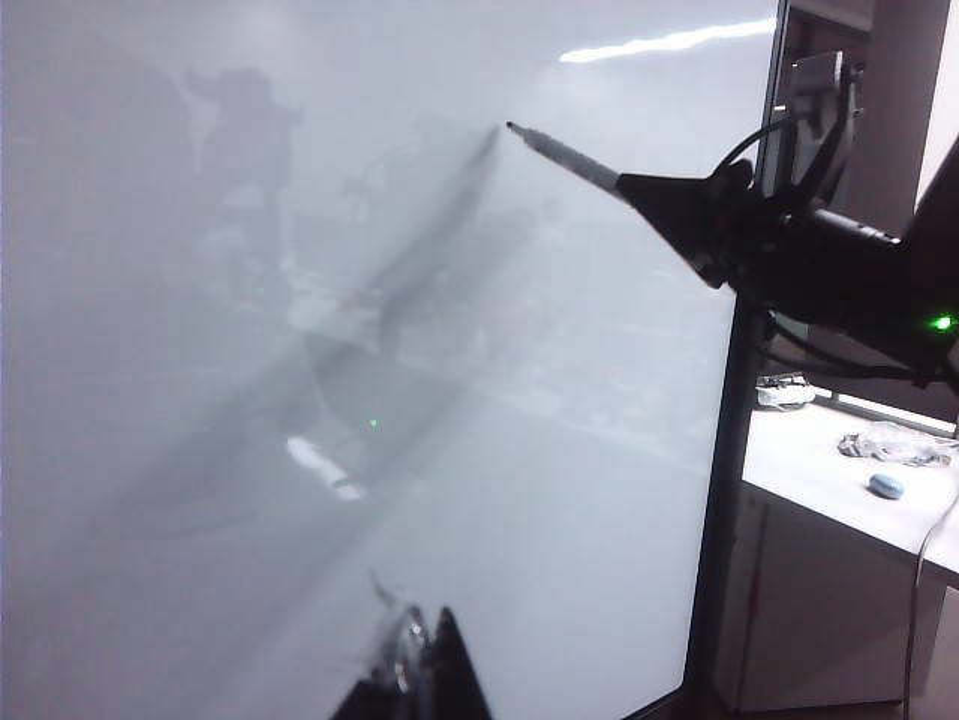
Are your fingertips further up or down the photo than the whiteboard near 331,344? down
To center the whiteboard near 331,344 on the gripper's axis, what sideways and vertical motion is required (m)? left by 0.097 metres and down by 0.122 metres
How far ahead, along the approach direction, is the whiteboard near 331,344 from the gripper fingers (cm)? ~32.1 centimetres
